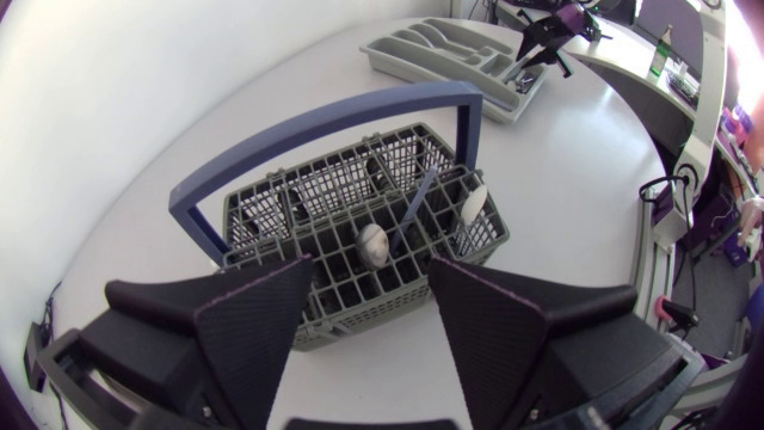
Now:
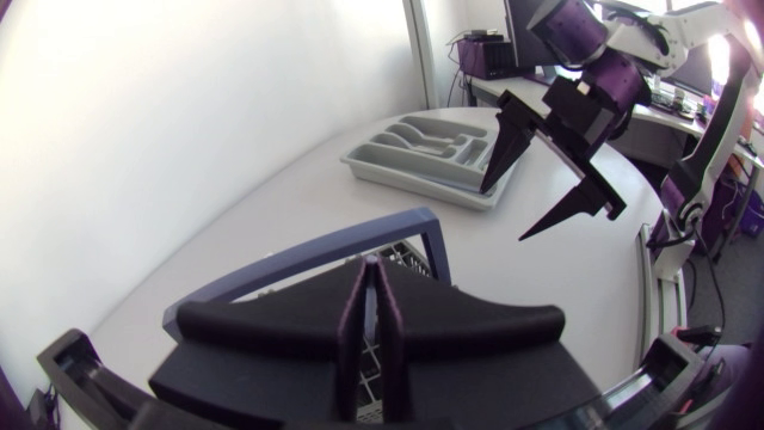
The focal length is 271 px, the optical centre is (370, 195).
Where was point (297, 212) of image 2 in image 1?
[309, 97]
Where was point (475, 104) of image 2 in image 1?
[497, 24]
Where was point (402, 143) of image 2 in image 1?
[425, 43]
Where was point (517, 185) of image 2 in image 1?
[537, 108]
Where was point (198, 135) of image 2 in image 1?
[207, 18]
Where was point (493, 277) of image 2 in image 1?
[508, 189]
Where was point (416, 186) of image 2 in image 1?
hidden
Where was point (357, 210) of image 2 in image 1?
hidden
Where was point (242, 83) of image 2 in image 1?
out of view
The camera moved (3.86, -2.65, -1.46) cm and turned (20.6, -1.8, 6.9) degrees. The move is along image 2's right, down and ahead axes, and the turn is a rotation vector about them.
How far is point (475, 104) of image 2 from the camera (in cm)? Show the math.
In image 1: (497, 24)
Lens distortion: too large to triangulate
Depth: about 142.7 cm
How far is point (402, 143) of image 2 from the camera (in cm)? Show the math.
In image 1: (425, 43)
Lens distortion: too large to triangulate
Depth: about 66.6 cm
